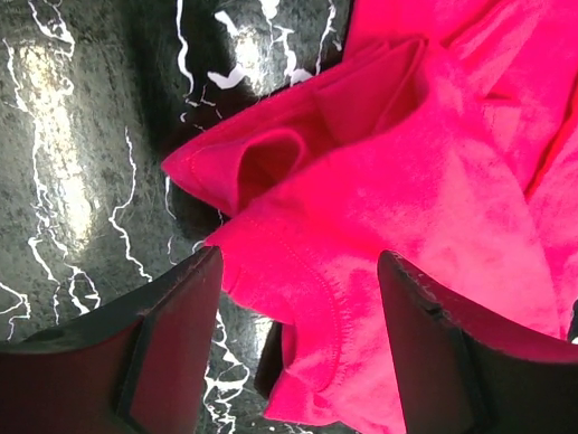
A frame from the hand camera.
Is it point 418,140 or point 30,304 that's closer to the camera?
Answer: point 418,140
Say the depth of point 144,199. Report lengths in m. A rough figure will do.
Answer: 0.19
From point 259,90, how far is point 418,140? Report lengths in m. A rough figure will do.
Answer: 0.07
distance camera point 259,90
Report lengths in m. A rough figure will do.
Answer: 0.18
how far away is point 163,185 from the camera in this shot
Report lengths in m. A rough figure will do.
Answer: 0.19
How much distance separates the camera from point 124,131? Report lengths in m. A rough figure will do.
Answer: 0.18
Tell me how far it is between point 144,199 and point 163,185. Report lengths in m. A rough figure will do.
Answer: 0.01
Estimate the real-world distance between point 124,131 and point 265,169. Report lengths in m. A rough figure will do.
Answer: 0.06
